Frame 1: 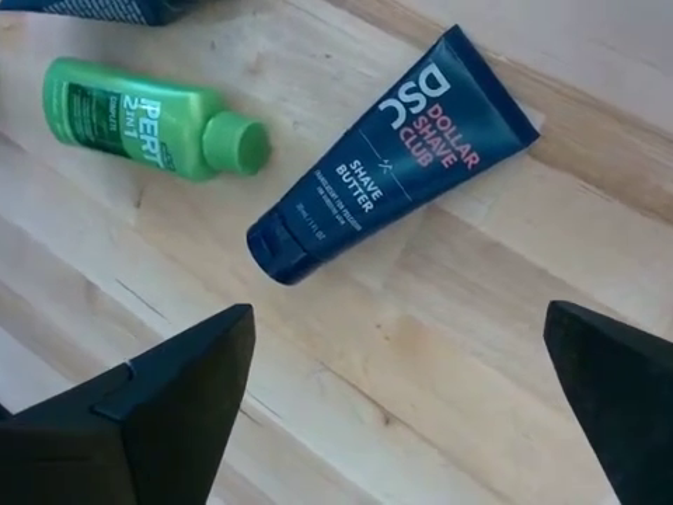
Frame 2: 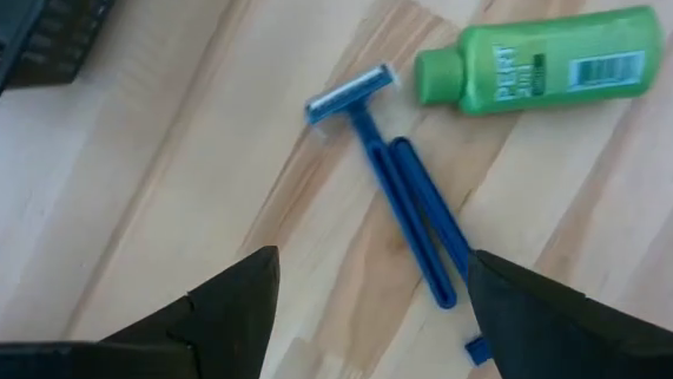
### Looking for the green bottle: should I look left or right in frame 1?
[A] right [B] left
B

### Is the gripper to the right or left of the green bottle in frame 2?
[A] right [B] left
B

